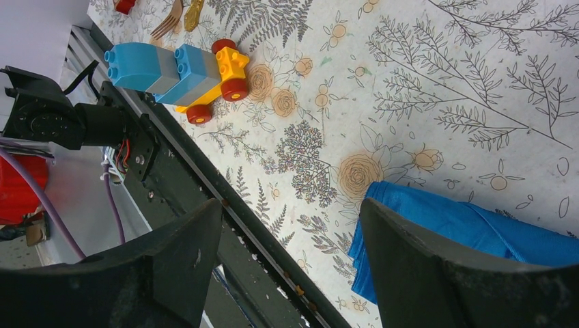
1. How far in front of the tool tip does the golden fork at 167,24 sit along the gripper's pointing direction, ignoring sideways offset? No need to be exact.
about 0.33 m
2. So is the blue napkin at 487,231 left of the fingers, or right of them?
right
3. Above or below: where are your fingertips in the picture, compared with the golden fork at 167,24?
below
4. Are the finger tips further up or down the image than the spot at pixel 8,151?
down
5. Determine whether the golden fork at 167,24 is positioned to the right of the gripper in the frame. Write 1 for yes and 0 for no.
0
